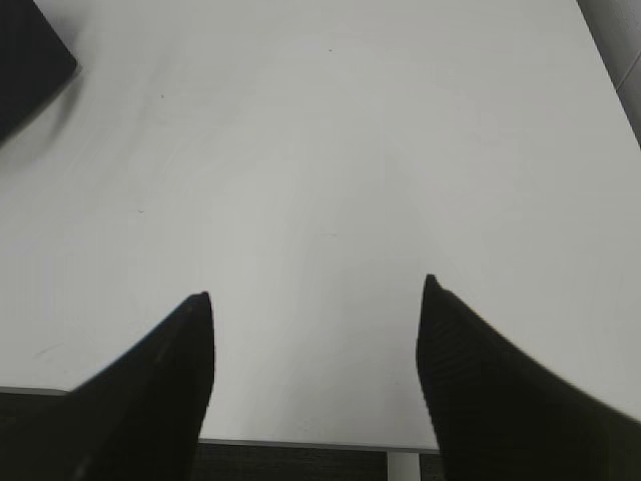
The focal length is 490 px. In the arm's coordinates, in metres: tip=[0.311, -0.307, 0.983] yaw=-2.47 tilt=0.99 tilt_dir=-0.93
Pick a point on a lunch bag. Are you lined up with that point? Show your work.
Lunch bag: at (25, 65)
Going straight down, the gripper lands at: (297, 453)
Error right in the picture ≈ -0.240 m
Error up in the picture ≈ 0.307 m
Picture right, in the arm's axes = (cos(yaw), sin(yaw)) = (cos(-2.47), sin(-2.47)) = (-0.783, -0.622)
Picture up, in the arm's axes = (-sin(yaw), cos(yaw)) = (0.622, -0.783)
Move = error right × picture right + error up × picture up = -0.240 × (-0.783, -0.622) + 0.307 × (0.622, -0.783) = (0.379, -0.091) m
Goal = tip + move = (0.311, -0.307) + (0.379, -0.091) = (0.690, -0.398) m
Distance to move = √(0.379² + (-0.091)²) = 0.390 m
Lined up (within 0.02 m)? 0.390 ≥ 0.02, so no
